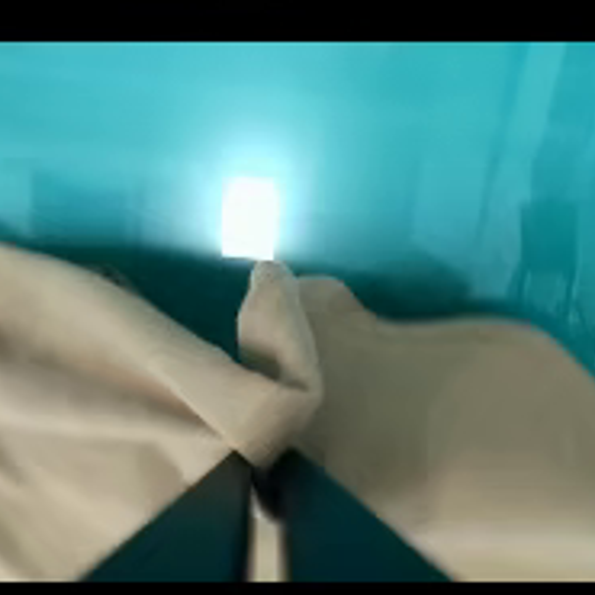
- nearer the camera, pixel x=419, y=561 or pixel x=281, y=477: pixel x=419, y=561
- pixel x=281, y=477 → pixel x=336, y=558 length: 3.6 centimetres
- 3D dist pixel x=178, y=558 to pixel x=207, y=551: 0.5 centimetres
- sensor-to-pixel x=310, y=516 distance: 12.3 centimetres
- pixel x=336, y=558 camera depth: 10.8 centimetres
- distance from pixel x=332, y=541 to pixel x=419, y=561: 1.3 centimetres
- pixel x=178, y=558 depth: 10.6 centimetres
